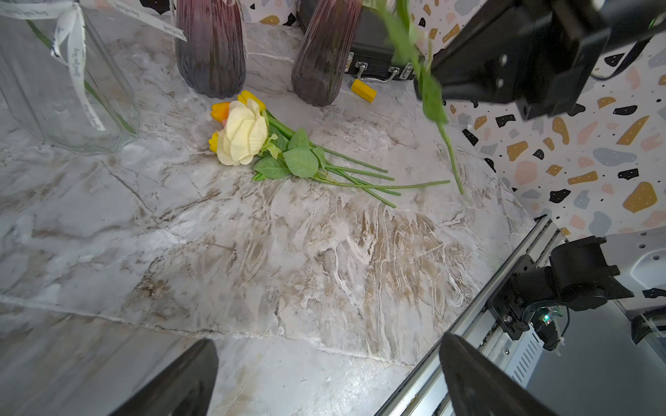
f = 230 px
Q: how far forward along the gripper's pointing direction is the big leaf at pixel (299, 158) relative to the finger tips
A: The big leaf at pixel (299, 158) is 27.3 centimetres ahead.
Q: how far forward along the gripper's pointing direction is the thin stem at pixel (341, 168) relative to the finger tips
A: The thin stem at pixel (341, 168) is 35.1 centimetres ahead.
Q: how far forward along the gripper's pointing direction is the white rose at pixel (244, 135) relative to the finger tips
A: The white rose at pixel (244, 135) is 23.4 centimetres ahead.
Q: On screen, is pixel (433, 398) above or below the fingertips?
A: In the frame, pixel (433, 398) is below the fingertips.
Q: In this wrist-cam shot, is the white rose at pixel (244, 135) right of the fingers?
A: No.
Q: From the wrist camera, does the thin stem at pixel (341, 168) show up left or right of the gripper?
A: I'm going with right.
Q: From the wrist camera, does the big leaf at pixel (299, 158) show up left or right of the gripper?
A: I'm going with left.
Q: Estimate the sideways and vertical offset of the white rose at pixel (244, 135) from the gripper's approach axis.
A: Aligning the claw with the white rose at pixel (244, 135) in the end effector's frame takes 10.4 centimetres to the left and 4.3 centimetres up.
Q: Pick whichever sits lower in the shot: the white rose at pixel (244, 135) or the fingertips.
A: The fingertips are lower in the shot.
